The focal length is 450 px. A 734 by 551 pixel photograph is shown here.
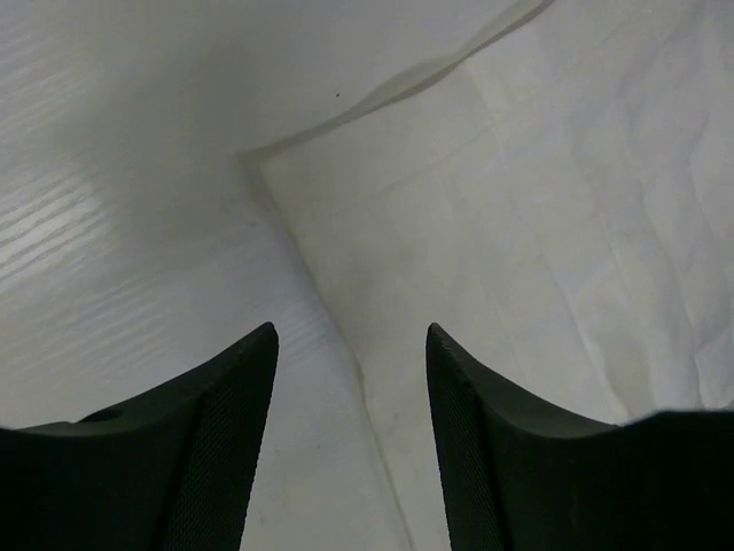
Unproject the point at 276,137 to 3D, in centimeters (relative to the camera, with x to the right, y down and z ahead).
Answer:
(-3.7, -5.8, 18.4)

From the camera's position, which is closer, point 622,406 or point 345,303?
point 345,303

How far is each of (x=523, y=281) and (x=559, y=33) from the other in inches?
5.02

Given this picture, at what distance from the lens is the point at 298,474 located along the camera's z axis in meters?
0.24

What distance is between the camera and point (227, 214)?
186mm

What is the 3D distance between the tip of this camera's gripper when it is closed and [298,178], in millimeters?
77

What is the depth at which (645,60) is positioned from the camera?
0.796ft

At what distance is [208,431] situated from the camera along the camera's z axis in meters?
0.09

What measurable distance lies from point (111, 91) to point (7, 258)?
0.235ft

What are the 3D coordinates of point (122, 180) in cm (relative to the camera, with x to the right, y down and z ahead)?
(-9.2, -3.7, 16.8)

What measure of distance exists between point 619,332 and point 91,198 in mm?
312

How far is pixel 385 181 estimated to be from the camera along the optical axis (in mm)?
208

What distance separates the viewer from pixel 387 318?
0.23m

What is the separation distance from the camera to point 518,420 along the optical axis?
0.237 feet

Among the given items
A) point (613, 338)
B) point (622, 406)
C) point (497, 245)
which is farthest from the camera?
point (622, 406)

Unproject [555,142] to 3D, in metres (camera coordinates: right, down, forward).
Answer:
(0.100, -0.072, 0.237)

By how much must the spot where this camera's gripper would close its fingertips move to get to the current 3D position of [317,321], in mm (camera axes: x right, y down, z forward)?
(-18, 4, 68)

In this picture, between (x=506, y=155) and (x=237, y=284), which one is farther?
(x=506, y=155)

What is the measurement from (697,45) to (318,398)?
290 millimetres

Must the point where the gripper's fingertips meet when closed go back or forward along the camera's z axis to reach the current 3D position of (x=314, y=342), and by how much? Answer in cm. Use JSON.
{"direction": "forward", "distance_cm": 7.2}

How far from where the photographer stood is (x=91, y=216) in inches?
6.60

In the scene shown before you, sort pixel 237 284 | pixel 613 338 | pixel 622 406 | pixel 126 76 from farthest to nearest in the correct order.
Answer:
pixel 622 406, pixel 613 338, pixel 237 284, pixel 126 76

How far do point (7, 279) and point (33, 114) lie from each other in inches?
2.38

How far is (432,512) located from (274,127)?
10.06 inches

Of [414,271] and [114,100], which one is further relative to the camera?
[414,271]

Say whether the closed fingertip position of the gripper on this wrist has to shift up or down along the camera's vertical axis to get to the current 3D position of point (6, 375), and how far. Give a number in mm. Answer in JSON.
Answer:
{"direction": "down", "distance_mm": 21}

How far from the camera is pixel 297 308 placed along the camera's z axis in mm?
212
